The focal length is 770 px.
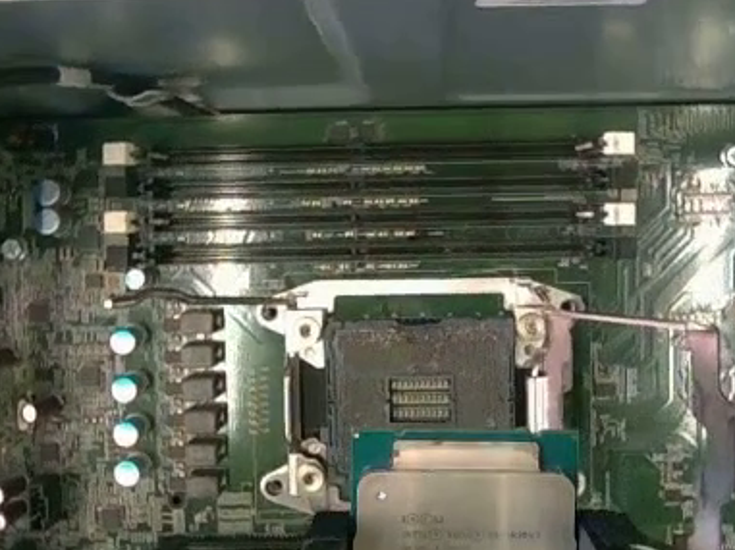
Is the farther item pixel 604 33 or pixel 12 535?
pixel 12 535

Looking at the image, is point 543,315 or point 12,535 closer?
point 543,315

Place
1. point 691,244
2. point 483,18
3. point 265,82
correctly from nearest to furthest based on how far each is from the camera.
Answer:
point 483,18, point 265,82, point 691,244

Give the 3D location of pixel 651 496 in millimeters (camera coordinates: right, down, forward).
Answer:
(91, 71, 241)

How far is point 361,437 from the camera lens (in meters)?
0.153

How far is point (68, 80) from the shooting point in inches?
7.94

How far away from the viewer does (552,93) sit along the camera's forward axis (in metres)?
0.225

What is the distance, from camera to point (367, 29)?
0.493ft

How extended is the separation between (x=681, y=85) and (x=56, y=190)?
19.2cm

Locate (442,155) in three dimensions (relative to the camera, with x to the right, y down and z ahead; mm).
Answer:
(24, -37, 237)

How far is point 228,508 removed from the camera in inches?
9.94

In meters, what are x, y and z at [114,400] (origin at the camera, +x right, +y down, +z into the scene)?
(-0.081, 0.040, 0.253)

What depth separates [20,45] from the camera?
0.566 feet

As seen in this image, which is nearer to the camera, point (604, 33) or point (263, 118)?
point (604, 33)

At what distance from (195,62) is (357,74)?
0.041 metres

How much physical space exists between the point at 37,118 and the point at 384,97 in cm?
11.3

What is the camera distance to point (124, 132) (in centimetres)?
24.7

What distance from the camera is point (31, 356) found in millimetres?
254

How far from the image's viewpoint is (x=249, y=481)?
0.823 ft

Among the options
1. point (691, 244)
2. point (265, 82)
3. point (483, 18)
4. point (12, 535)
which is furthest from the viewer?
point (12, 535)

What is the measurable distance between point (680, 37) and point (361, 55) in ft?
0.229

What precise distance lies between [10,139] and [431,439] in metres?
0.176

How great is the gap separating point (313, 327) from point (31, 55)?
109mm
